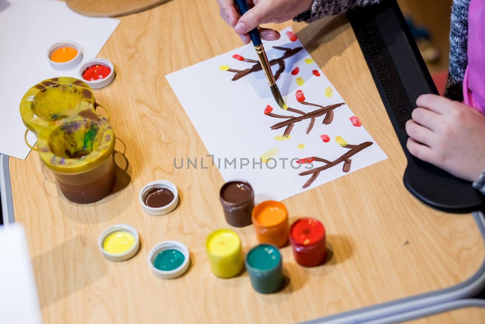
Question: Depth to the yellow paint jar at (224, 253), please. In centimetres, please.
Answer: 68.4

Question: 140cm: is the red paint jar at (308, 242) farther than that from the camera?
Answer: no

Question: Please determine whether point (212, 145) is closer to the camera than the teal paint jar at (265, 268).
Answer: no

